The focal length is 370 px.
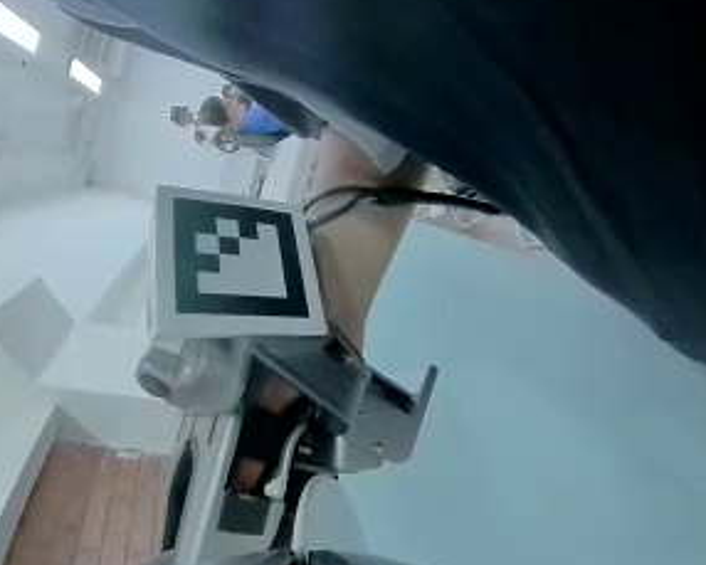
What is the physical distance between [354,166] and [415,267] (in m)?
0.474

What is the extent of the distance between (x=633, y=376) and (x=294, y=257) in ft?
1.064

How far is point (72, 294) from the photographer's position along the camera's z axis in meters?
1.384

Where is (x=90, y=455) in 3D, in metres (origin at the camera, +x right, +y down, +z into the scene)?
(-0.727, 0.455, 0.798)

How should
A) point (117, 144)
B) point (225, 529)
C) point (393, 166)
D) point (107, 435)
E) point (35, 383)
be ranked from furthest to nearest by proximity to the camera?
point (117, 144) → point (107, 435) → point (35, 383) → point (393, 166) → point (225, 529)

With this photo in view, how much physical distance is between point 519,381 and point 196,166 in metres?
5.311

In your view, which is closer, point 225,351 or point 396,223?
point 225,351

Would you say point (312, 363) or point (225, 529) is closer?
point (225, 529)

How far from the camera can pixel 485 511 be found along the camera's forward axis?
0.376 meters

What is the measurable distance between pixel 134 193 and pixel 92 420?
4902 millimetres

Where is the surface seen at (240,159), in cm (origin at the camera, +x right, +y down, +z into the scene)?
(-97.1, -113.3, 327.6)

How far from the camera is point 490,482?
1.271 feet

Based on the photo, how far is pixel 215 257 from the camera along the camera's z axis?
0.446ft

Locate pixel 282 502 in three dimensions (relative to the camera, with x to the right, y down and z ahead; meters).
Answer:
(-0.026, 0.085, 0.126)

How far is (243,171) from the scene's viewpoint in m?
3.286

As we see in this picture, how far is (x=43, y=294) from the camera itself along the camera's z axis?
984 millimetres

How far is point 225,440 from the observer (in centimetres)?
12.2

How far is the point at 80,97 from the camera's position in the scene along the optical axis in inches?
163.66

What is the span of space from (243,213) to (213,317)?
0.049 meters

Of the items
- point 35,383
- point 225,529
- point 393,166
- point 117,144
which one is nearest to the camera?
point 225,529

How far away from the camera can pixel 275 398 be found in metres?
0.143

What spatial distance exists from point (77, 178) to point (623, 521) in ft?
19.830

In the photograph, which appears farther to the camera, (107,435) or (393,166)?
(107,435)
